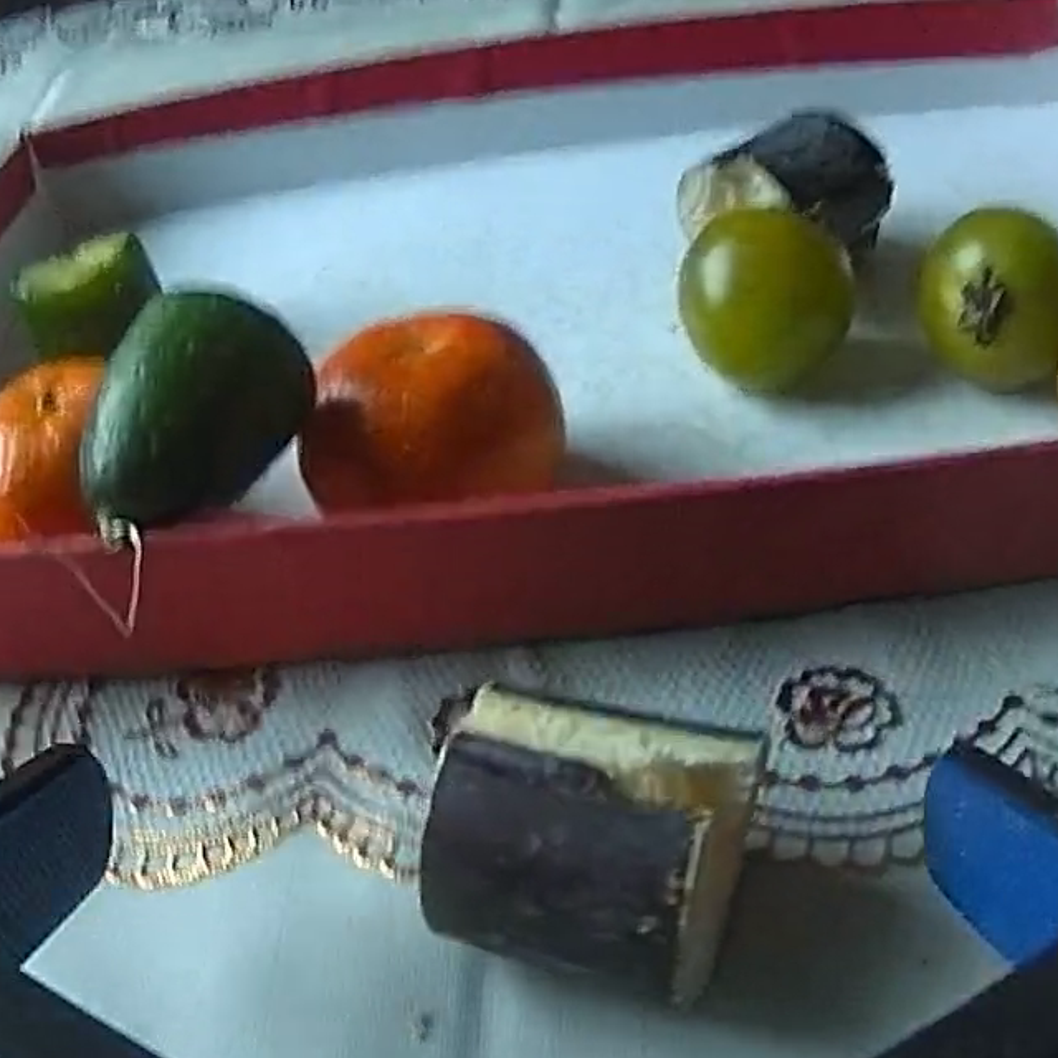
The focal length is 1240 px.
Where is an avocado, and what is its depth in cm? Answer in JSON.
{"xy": [209, 382], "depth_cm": 18.2}
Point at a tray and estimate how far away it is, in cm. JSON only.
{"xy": [503, 181], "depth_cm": 31.9}
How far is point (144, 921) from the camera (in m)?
0.16
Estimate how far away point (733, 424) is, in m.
0.23
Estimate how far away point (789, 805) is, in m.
0.16
